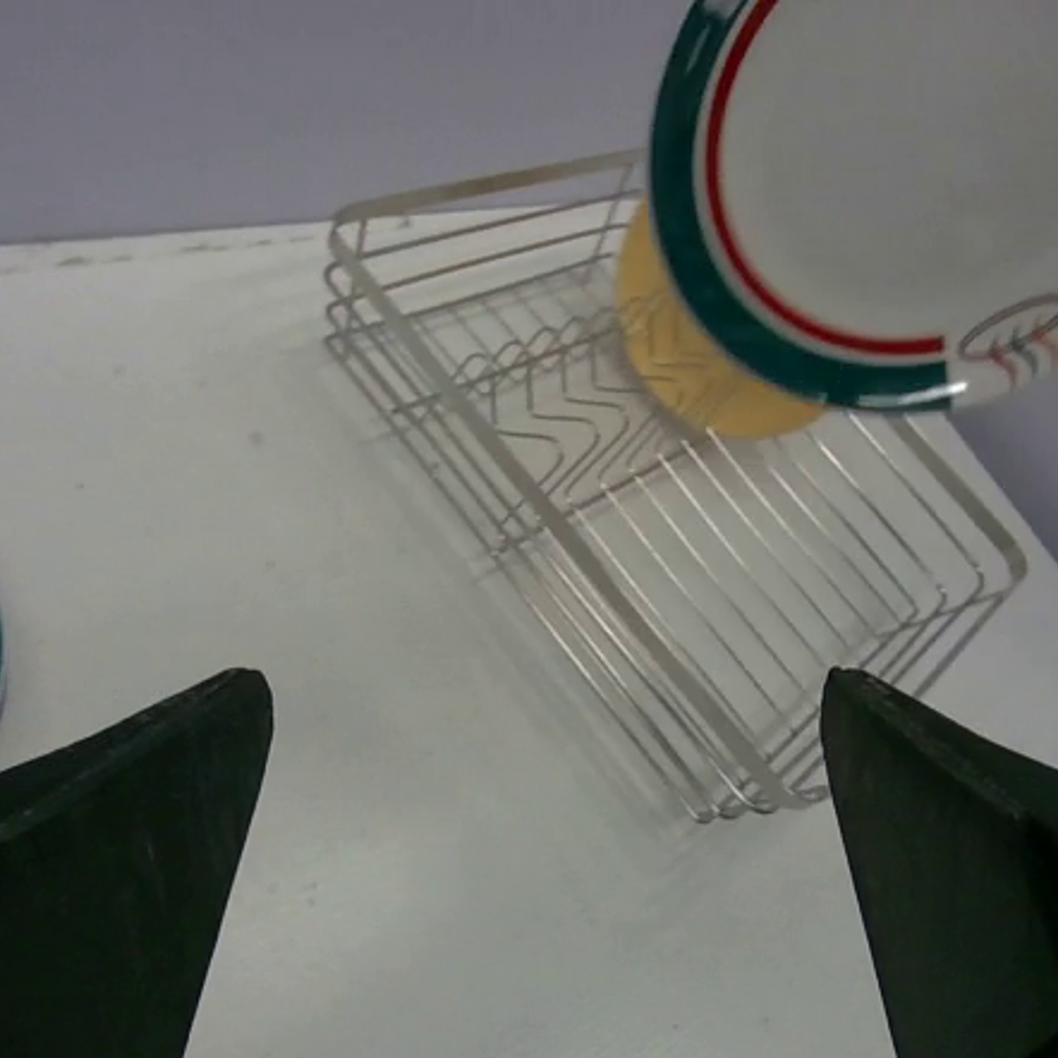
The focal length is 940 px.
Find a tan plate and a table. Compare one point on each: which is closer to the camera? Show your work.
Tan plate: pixel (704, 386), depth ~ 66.3 cm
Table: pixel (166, 527), depth ~ 48.2 cm
Comparison: 48.2 < 66.3
Closer to the camera: table
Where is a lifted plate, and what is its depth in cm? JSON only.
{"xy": [932, 168], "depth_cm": 32.7}
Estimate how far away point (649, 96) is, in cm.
72.1
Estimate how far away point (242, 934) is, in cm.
40.5
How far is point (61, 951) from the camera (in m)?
0.090
